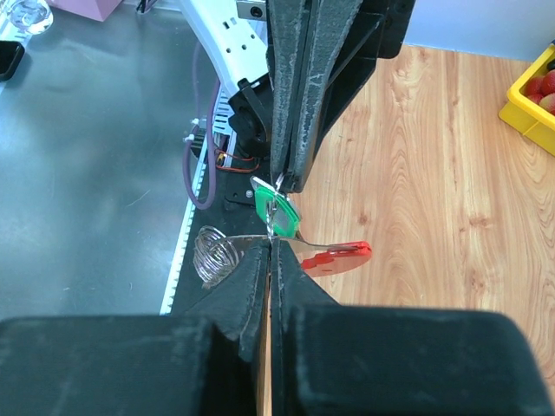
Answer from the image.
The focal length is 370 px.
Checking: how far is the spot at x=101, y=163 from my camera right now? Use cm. About 53.8 centimetres.
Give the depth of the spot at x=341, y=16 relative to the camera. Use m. The camera is 0.118 metres from the spot at x=341, y=16.
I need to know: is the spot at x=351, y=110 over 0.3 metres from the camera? yes
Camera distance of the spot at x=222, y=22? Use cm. Looks like 40.5 centimetres.
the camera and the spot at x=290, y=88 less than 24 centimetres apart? yes
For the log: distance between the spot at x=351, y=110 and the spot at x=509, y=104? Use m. About 0.239 metres apart.
